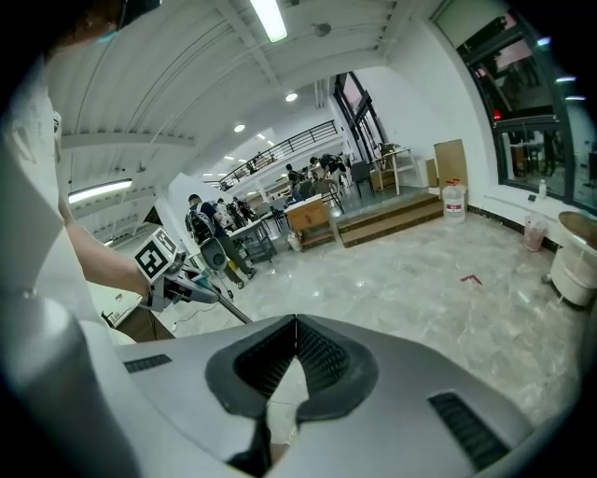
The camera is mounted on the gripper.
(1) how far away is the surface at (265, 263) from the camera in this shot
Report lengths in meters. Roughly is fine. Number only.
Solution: 2.59
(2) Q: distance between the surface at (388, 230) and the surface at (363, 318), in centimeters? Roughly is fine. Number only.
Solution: 129
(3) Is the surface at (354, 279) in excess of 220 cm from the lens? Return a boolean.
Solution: false
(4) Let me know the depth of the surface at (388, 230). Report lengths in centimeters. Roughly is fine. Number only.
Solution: 168
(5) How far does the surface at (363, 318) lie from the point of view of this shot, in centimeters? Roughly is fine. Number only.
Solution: 87
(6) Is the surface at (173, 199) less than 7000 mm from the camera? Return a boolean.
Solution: true
